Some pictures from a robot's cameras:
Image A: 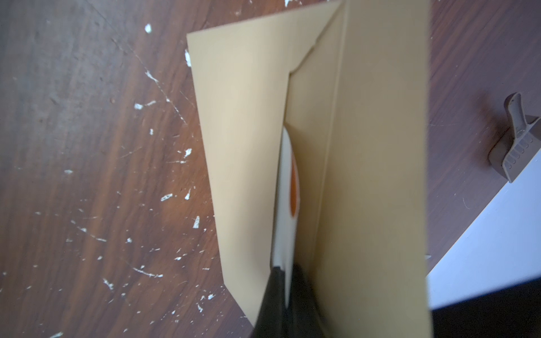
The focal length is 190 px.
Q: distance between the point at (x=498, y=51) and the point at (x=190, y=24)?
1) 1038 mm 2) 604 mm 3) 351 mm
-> 3
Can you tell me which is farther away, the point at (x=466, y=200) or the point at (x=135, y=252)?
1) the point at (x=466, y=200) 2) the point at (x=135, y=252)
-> 1
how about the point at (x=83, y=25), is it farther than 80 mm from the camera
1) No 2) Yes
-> 2
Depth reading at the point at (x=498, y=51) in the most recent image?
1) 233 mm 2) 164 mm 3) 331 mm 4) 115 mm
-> 1
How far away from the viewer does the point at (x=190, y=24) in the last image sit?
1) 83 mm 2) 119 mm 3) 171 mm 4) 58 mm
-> 2
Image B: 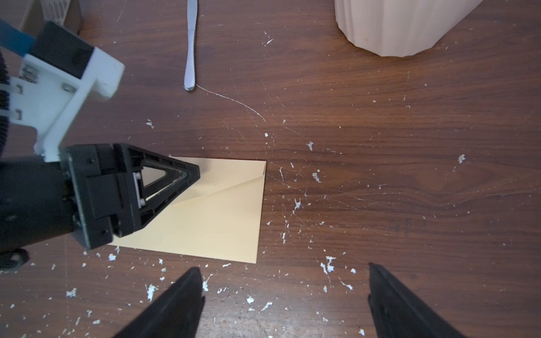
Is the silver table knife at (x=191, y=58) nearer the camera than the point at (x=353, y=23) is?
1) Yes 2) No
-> 2
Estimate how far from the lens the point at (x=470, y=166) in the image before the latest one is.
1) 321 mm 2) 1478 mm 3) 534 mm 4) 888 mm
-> 1
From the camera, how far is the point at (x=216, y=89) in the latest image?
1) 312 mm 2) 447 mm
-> 1
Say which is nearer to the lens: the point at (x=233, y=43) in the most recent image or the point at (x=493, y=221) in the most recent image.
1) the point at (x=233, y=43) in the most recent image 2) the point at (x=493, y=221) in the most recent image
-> 2
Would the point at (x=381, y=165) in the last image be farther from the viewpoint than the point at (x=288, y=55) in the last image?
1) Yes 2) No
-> 2
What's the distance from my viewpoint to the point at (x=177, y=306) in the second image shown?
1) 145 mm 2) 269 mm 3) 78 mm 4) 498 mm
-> 3
